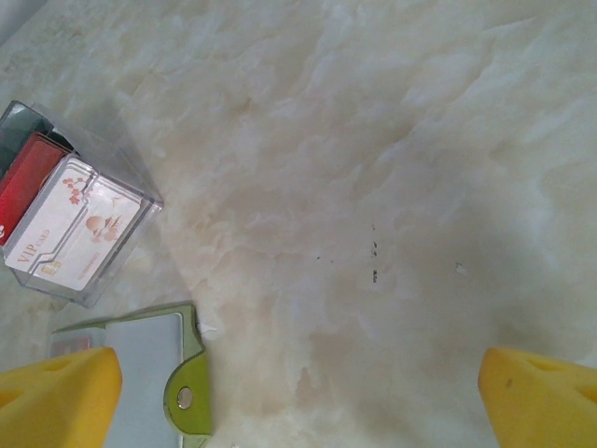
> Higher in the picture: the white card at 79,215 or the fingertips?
The white card at 79,215
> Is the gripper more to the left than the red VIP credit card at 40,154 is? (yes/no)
No
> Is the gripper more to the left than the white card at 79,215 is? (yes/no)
No
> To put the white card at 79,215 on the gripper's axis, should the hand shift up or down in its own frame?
Down
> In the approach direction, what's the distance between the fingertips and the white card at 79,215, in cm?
Approx. 16.9 cm
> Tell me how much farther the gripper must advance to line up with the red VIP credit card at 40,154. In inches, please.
Approx. 7.2 in
